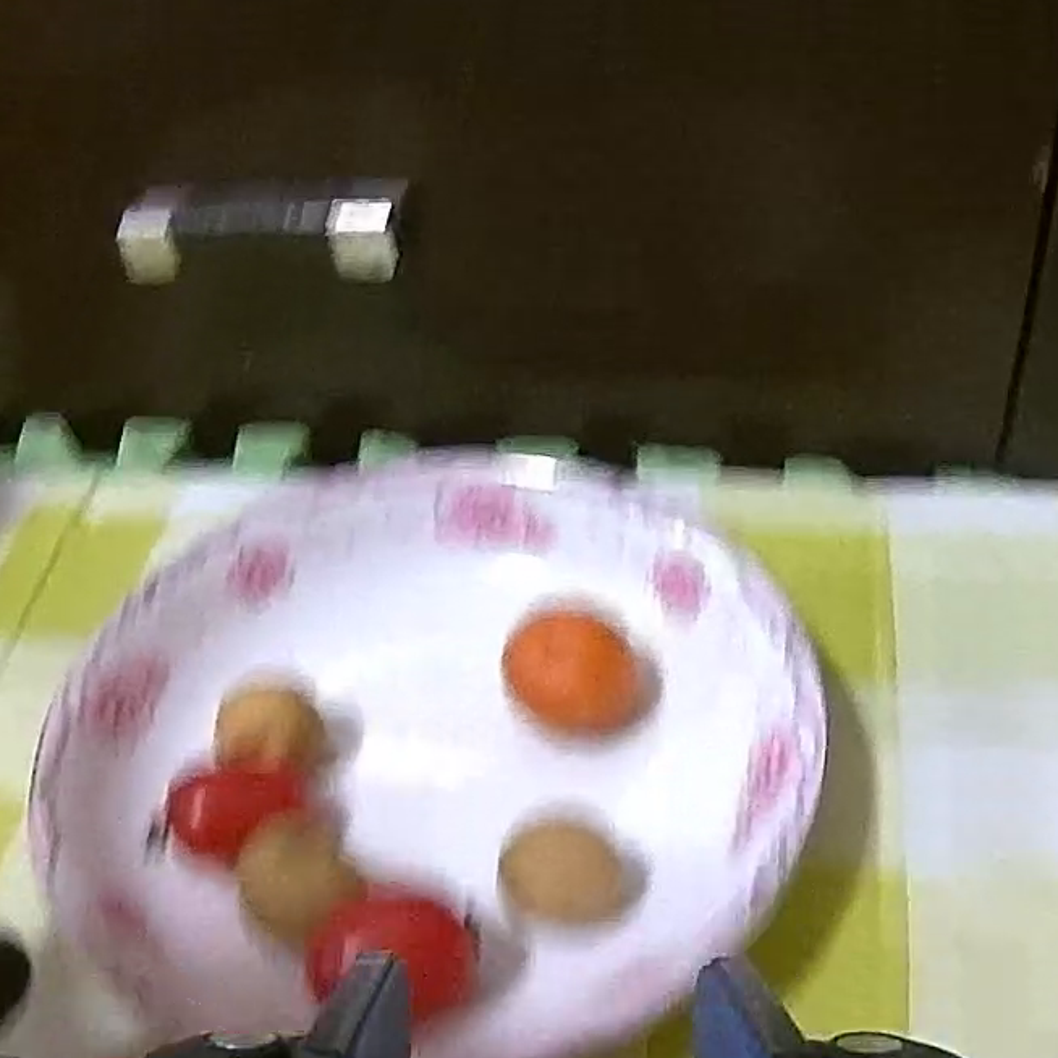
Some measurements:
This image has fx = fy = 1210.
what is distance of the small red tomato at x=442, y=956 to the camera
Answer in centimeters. 23.3
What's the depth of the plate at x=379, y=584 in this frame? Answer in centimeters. 33.0
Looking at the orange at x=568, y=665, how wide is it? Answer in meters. 0.033
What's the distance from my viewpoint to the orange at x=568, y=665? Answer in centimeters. 28.6
